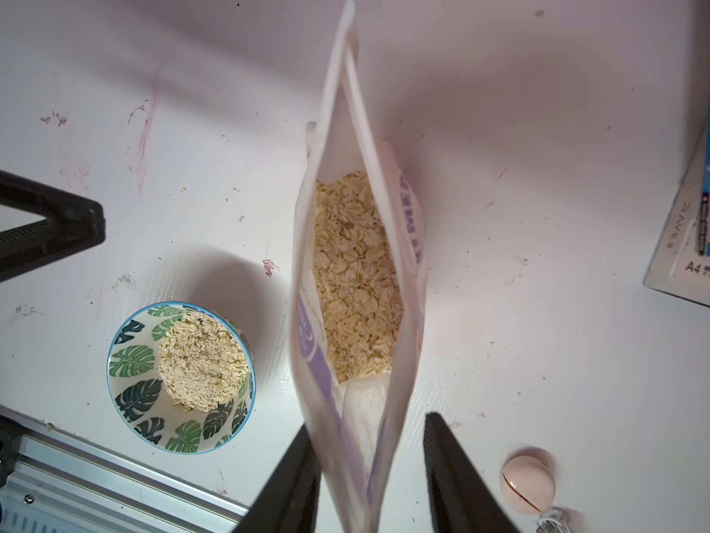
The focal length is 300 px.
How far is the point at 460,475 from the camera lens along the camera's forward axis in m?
0.067

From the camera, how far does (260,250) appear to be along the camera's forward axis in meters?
0.288

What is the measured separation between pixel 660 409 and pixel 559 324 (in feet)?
0.421

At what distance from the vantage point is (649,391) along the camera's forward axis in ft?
0.899

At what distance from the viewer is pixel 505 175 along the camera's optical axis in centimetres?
26.1

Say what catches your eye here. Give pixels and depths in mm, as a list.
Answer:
- breakfast bowl [133,364]: 268 mm

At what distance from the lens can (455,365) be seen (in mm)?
287

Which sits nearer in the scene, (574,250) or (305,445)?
(305,445)

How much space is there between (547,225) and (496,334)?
10.5cm

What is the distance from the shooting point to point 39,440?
0.335 metres

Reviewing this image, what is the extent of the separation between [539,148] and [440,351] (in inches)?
7.65

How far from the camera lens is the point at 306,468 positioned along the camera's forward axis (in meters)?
0.076

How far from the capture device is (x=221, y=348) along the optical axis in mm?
273

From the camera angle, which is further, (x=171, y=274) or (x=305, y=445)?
(x=171, y=274)

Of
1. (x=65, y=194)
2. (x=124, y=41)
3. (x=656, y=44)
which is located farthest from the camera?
(x=124, y=41)

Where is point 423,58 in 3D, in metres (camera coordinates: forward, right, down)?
(0.254, 0.060, -0.168)

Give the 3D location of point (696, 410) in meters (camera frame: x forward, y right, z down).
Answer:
(0.272, 0.330, 0.129)

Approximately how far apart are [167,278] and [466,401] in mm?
312
